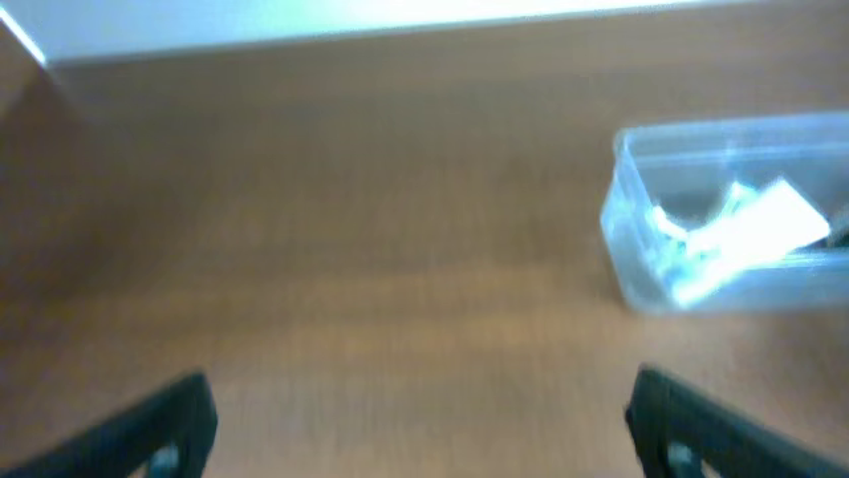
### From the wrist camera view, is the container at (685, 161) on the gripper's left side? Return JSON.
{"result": false}

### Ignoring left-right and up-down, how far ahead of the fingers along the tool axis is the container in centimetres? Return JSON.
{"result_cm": 29.1}

